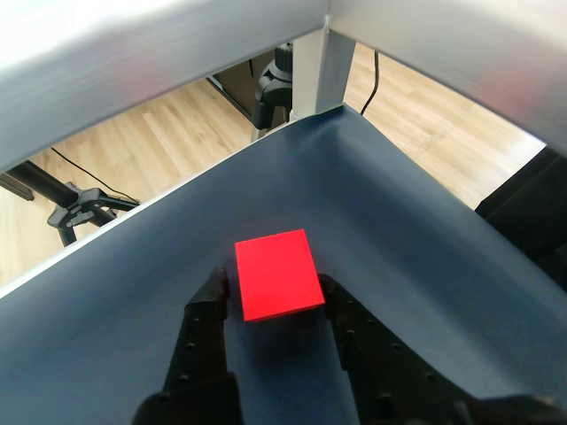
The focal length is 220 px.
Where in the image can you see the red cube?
(275, 274)

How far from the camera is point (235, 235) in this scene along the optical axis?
0.520 feet

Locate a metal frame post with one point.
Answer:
(321, 63)

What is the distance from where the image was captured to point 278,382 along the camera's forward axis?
0.391 ft

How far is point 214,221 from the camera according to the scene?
0.540 ft

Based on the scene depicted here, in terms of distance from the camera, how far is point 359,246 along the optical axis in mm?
151

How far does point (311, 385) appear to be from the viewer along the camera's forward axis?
11.8 centimetres

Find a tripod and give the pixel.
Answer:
[84, 204]
